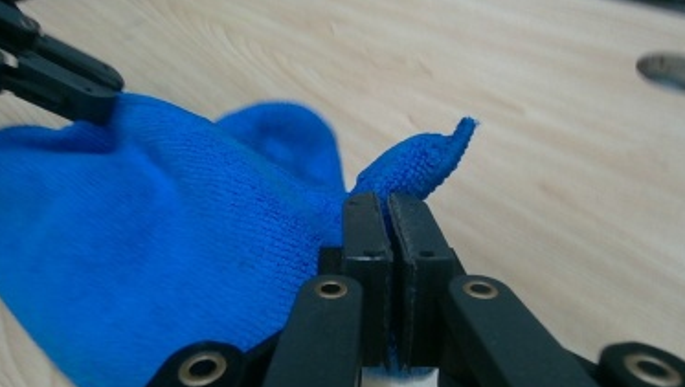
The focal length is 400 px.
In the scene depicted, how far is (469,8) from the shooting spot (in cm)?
35.3

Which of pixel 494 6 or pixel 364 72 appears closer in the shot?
pixel 364 72

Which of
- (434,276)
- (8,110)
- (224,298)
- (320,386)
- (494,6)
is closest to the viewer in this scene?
(320,386)

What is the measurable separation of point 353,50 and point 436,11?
0.094 metres

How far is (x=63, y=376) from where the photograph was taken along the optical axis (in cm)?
17.2

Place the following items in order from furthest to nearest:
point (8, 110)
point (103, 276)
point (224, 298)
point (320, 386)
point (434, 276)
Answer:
point (8, 110) → point (103, 276) → point (224, 298) → point (434, 276) → point (320, 386)

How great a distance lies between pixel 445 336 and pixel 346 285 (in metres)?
0.021

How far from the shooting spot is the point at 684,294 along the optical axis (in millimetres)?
176

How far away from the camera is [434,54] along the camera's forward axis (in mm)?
311

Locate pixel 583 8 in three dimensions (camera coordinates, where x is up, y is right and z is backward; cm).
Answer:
(16.0, 20.8, -34.2)

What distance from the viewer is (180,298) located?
0.471 ft

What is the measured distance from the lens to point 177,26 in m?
0.368

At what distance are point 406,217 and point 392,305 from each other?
0.022 m

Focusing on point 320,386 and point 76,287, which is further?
point 76,287

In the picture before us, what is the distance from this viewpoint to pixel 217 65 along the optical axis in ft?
1.055

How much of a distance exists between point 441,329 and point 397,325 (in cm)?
1.0

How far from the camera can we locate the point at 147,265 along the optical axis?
0.551 feet

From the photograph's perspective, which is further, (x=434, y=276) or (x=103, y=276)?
(x=103, y=276)

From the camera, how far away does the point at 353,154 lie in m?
0.246

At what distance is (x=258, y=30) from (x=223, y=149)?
21.6 centimetres

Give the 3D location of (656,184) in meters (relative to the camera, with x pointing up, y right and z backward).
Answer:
(0.005, 0.172, -0.216)

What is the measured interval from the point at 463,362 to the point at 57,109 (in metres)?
0.216

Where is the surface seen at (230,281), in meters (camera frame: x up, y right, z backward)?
(-0.029, -0.036, -0.130)
